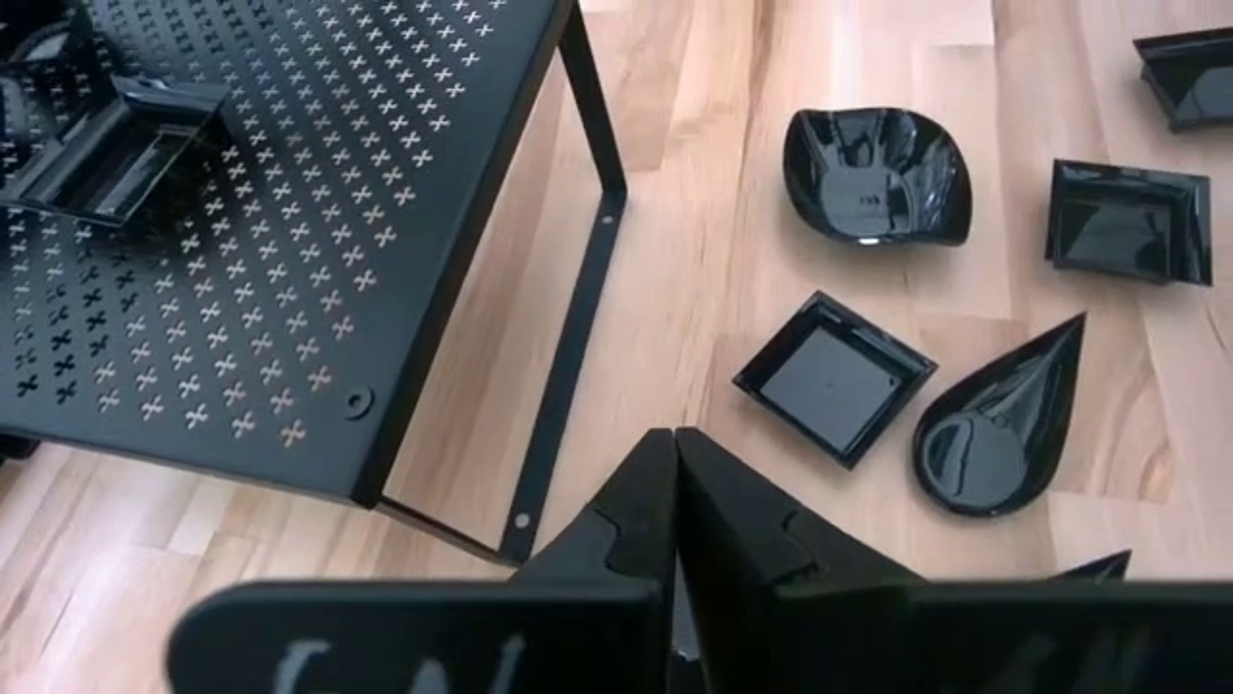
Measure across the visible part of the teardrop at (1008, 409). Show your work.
Real span ≈ 4.8 cm
Endpoints: (982, 369), (1052, 475)
Span in the image = √((1052 - 982)² + (475 - 369)²) = 127 px
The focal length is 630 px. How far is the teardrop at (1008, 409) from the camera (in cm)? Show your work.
Distance from the camera = focal length × real span / span in the image = 630 × 4.8 / 127 = 23.8 cm
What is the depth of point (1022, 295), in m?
0.290
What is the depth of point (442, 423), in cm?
31.3
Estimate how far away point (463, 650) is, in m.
0.035
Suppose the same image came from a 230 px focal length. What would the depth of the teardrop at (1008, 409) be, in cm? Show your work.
Distance from the camera = focal length × real span / span in the image = 230 × 4.8 / 127 = 8.7 cm
